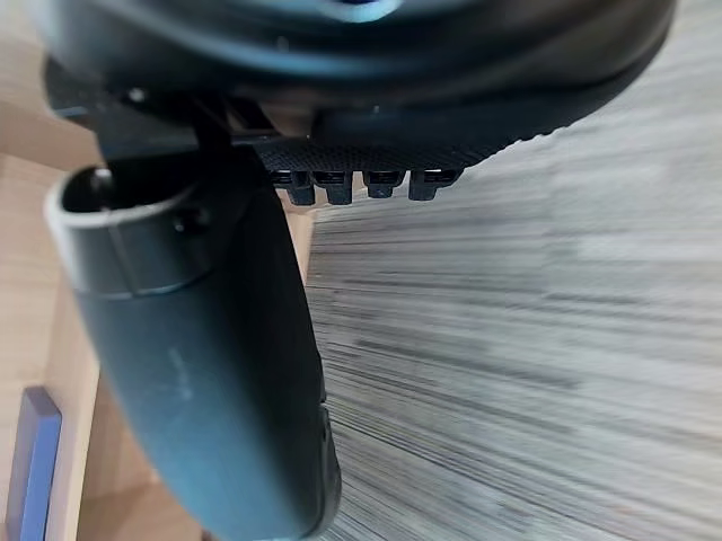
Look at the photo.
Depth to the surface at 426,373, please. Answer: Approx. 68.1 cm
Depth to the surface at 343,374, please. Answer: Approx. 82.0 cm
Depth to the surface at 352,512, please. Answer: Approx. 74.7 cm
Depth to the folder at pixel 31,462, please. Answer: Approx. 58.7 cm
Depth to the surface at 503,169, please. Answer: Approx. 63.8 cm
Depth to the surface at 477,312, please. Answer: Approx. 63.1 cm
